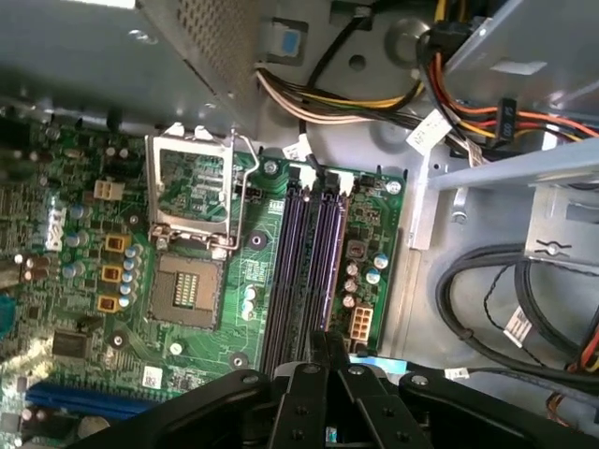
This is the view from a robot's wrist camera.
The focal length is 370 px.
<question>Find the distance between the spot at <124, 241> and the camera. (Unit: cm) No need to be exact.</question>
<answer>22 cm.</answer>
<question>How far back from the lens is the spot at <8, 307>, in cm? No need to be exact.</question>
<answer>The spot at <8, 307> sits about 22 cm away.</answer>
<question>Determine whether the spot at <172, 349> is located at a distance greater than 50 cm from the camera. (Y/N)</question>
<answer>N</answer>
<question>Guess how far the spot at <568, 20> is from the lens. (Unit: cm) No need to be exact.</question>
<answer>Somewhere near 12 cm.</answer>
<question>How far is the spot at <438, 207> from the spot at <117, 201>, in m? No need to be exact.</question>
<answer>Best guess: 0.20 m.</answer>
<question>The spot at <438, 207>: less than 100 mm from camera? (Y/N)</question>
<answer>N</answer>
